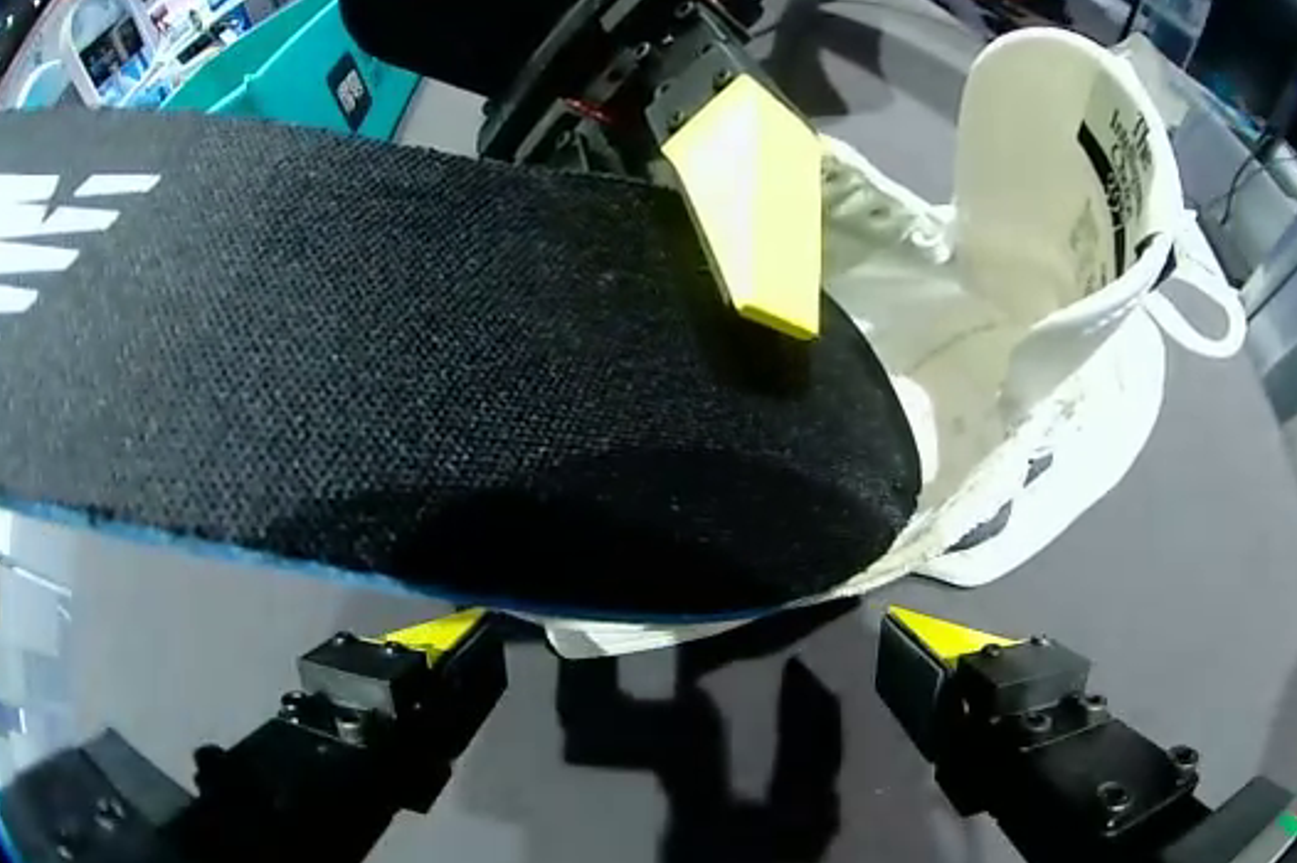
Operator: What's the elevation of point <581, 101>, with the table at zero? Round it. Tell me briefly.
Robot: Its height is 12 centimetres.
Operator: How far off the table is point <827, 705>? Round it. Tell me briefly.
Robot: Its height is 0 centimetres.
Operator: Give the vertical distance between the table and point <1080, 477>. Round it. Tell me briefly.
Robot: Its height is 4 centimetres.
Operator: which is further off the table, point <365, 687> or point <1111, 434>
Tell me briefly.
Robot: It's point <365, 687>.
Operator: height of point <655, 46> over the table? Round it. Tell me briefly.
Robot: It's 14 centimetres up.
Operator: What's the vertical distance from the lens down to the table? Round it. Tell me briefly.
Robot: The camera is at 19 centimetres.
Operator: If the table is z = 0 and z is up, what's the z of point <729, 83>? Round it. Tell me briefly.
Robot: Its height is 15 centimetres.
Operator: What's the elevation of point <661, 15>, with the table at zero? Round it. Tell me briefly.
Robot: It's 15 centimetres up.
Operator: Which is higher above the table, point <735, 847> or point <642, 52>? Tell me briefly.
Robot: It's point <642, 52>.
